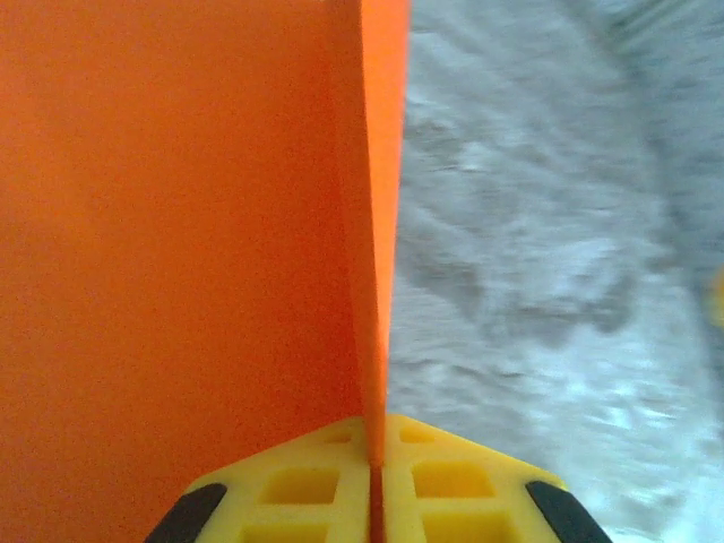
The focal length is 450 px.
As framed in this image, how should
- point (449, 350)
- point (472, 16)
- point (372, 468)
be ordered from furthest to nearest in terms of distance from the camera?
point (472, 16)
point (449, 350)
point (372, 468)

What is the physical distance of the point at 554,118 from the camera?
1.636 ft

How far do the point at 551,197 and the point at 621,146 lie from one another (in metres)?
0.20

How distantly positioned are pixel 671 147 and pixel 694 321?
26.1 cm

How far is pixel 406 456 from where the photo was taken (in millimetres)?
71

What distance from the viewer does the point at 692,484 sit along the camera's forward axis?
1.596 feet

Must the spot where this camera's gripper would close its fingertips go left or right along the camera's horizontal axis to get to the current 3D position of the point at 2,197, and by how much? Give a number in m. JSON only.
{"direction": "left", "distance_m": 0.160}

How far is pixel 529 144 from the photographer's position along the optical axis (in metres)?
0.46

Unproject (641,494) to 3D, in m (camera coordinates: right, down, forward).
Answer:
(0.272, 0.221, 0.435)

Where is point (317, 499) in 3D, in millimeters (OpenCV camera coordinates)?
(-8, 37, 71)

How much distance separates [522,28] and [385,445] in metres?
0.56

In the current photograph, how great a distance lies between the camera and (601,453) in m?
0.41

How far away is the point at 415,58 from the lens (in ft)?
1.30

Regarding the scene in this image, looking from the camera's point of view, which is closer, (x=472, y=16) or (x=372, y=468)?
(x=372, y=468)

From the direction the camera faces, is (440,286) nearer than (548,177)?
Yes

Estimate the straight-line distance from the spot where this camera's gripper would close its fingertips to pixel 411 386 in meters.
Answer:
0.23

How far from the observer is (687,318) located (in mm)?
564

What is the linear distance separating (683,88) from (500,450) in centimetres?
60.6

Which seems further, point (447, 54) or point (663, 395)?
point (663, 395)

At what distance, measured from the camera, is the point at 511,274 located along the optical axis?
40.1cm

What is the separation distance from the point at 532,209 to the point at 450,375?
0.652 ft

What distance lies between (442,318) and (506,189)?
0.16 meters

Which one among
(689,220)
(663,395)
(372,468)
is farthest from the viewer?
(689,220)

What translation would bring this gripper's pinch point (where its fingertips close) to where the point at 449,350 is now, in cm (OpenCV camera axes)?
(6.2, 2.5, 25.1)

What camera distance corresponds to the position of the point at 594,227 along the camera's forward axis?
0.49 m

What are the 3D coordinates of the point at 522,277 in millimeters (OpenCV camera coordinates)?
(142, 5, 408)

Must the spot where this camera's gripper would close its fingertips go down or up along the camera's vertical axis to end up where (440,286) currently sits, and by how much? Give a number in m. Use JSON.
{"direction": "up", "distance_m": 0.023}
